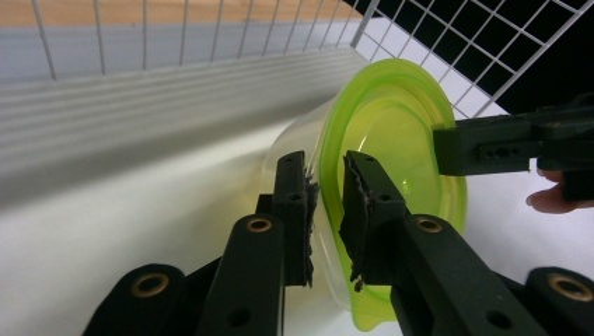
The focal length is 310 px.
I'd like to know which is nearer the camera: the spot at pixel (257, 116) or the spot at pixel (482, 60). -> the spot at pixel (257, 116)
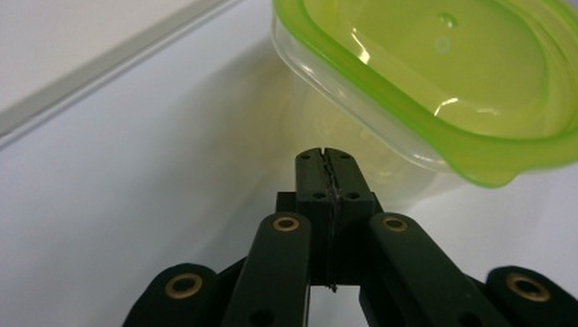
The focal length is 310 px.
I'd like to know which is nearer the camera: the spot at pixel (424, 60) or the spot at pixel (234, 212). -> the spot at pixel (234, 212)
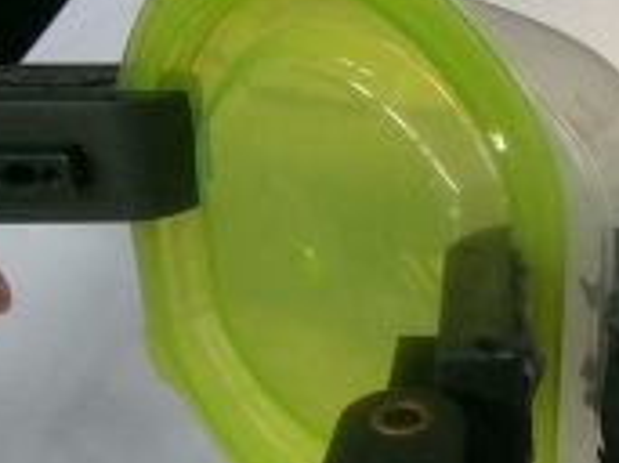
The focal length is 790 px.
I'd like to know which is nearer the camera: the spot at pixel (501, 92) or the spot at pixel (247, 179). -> the spot at pixel (501, 92)
